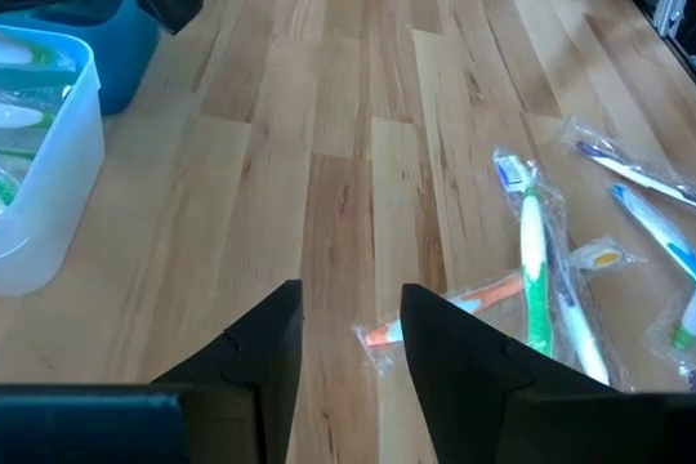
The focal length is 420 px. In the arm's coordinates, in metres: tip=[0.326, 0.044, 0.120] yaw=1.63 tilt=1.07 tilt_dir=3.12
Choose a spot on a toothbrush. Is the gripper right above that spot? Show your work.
Toothbrush: at (664, 231)
Where the gripper would land: (305, 435)
Offset right in the image ≈ 0.254 m
Offset up in the image ≈ 0.139 m
Image right, in the arm's axes = (cos(yaw), sin(yaw)) = (cos(1.63), sin(1.63)) = (-0.059, 0.998)
Image up, in the arm's axes = (-sin(yaw), cos(yaw)) = (-0.998, -0.059)
Move = offset right * image right + offset up * image up = 0.254 * (-0.059, 0.998) + 0.139 * (-0.998, -0.059) = (-0.154, 0.245) m
Goal = tip + move = (0.326, 0.044) + (-0.154, 0.245) = (0.172, 0.289) m
Length of the move = sqrt((-0.154)^2 + 0.245^2) = 0.289 m
Lined up (within 0.02 m)? 0.289 >= 0.02, so no
